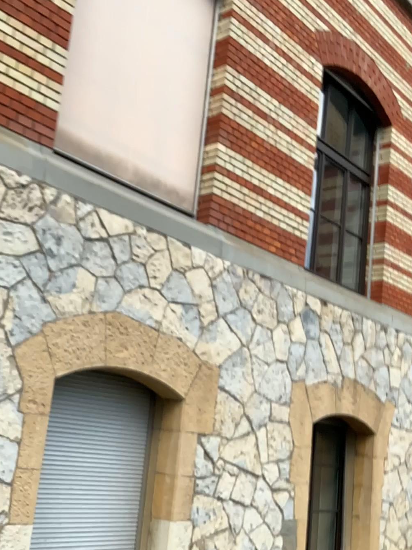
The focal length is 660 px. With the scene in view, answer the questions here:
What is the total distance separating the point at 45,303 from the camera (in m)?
4.51

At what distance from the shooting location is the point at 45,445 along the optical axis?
468 centimetres

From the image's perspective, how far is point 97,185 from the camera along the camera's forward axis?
496 centimetres

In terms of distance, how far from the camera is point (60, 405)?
4.78 meters

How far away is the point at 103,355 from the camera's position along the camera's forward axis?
476 centimetres

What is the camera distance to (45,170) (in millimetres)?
4628

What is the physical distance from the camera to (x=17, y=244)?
4363 mm

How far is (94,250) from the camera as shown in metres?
4.85

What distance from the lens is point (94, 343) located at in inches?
186
